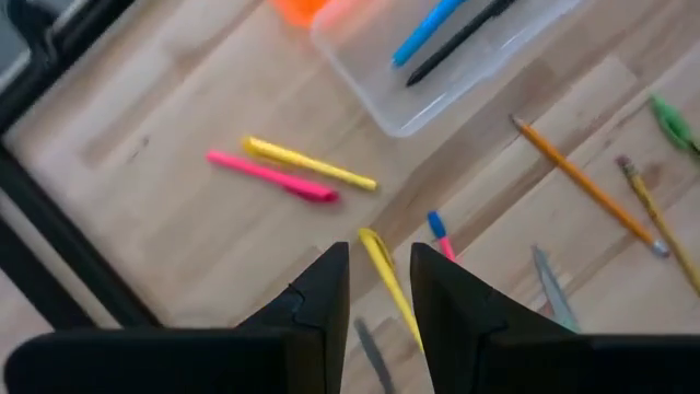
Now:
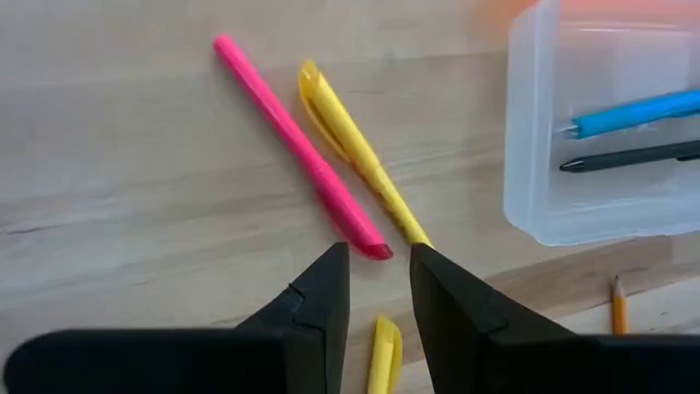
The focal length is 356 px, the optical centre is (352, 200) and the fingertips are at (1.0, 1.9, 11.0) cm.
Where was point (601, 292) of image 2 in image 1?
[508, 131]
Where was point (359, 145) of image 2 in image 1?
[289, 157]
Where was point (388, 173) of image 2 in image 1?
[313, 158]
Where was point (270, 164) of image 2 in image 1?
[259, 190]
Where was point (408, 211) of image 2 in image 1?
[337, 169]
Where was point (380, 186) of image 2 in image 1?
[311, 166]
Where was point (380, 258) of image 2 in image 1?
[335, 199]
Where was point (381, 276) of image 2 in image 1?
[345, 210]
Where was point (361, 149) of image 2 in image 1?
[291, 158]
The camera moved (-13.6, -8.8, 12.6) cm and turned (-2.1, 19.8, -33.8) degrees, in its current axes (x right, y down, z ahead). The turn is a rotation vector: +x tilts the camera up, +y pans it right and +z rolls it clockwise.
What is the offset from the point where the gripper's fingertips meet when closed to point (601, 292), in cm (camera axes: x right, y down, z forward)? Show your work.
Match in image 1: (508, 131)
Lens distortion: small
Without the rotation = (508, 131) rotated by (2.1, -19.8, 33.8) degrees = (397, 182)
Parallax in x = 397 − 601 = -204 px
Pixels from centre = 397 − 352 = 45 px
Depth = (focal length × move right − pixels from centre × move ahead) / parallax = (356 × (-13.6) − 45 × 12.6) / (-204) = (-4841.6 − 567) / (-204) = -5408.6 / (-204) = 26.5 cm
Right of the camera ≈ 18.8 cm
Down from the camera ≈ 7.0 cm
From the fingertips = (right, down, depth) − fingertips = (18.8, 7.0, 26.5) − (1.0, 1.9, 11.0) = (17.8, 5.1, 15.5) cm
Would closing now pinch that exact spot? no
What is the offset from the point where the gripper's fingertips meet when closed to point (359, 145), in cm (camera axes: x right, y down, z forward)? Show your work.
Match in image 1: (289, 157)
Lens distortion: small
Without the rotation = (289, 157) rotated by (2.1, -19.8, 33.8) degrees = (200, 69)
Parallax in x = 200 − 359 = -159 px
Pixels from centre = 200 − 352 = -152 px
Depth = (focal length × move right − pixels from centre × move ahead) / parallax = (356 × (-13.6) − (-152) × 12.6) / (-159) = (-4841.6 − (-1915.2)) / (-159) = -2926.4 / (-159) = 18.4 cm
Right of the camera = (x − centre x) × depth / focal length = (359 − 352) × 18.4 / 356 = 0.4 cm
Down from the camera = (y − centre y) × depth / focal length = (145 − 200) × 18.4 / 356 = -2.8 cm
From the fingertips = (right, down, depth) − fingertips = (0.4, -2.8, 18.4) − (1.0, 1.9, 11.0) = (-0.6, -4.7, 7.4) cm
Would closing now pinch that exact spot? no
